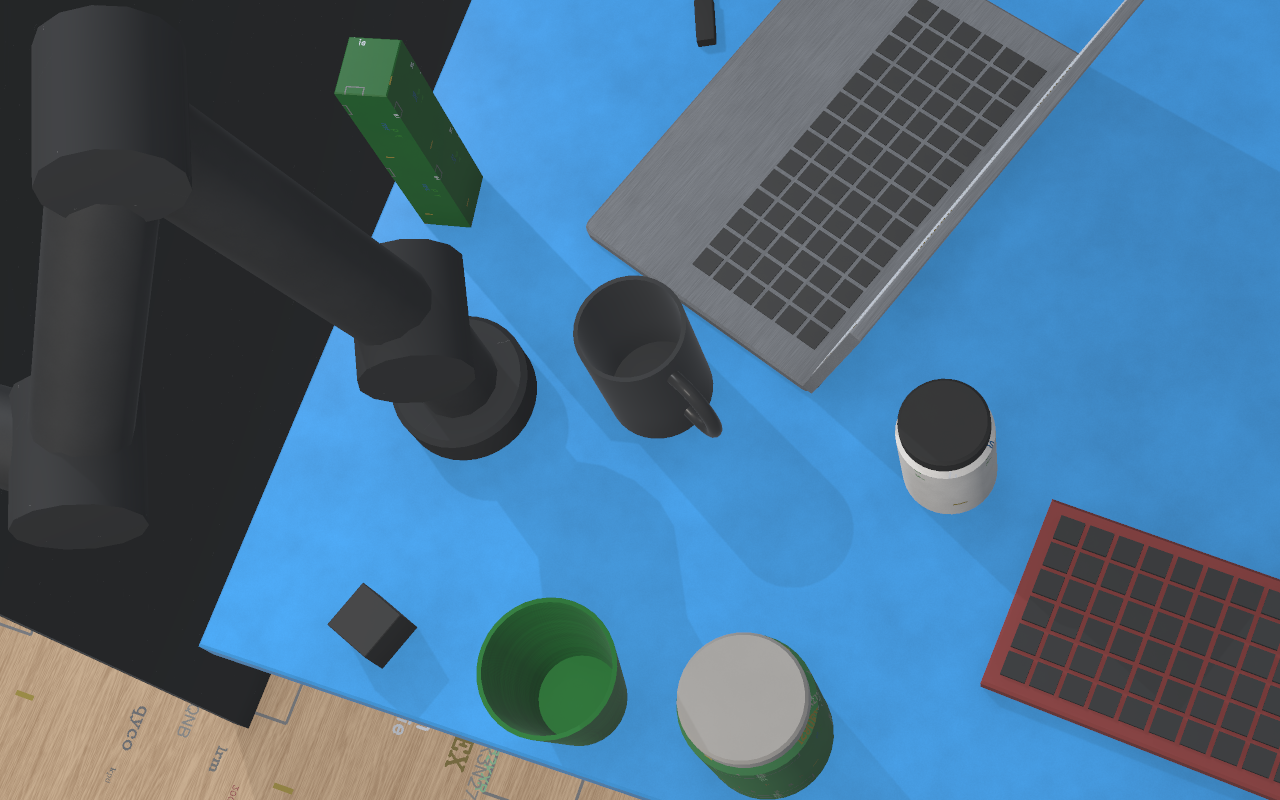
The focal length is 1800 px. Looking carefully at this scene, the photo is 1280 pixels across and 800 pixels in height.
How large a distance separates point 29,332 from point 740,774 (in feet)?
2.587

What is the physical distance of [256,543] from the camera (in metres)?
1.277

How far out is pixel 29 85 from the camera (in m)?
1.436

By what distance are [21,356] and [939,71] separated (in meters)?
0.795

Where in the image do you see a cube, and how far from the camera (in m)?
[372, 626], 1.198 m

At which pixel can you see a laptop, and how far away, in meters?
(835, 165), 1.278 meters

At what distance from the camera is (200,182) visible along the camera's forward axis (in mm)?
925

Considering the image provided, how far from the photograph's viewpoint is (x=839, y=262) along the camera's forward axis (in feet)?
4.103

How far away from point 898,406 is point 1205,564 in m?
0.224

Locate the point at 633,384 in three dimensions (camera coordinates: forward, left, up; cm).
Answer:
(114.9, 0.4, 1.0)

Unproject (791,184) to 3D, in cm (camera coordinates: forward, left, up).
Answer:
(128.0, -10.8, 15.4)

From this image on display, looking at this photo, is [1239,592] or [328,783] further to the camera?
[328,783]

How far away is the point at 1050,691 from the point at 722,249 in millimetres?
382

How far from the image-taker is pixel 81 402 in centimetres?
96.7

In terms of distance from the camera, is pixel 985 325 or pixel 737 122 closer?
pixel 985 325

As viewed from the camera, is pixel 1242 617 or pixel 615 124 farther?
pixel 615 124

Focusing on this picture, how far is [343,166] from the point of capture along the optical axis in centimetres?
195.5

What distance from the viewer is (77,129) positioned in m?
0.854

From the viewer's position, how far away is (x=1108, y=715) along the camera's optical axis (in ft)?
3.621
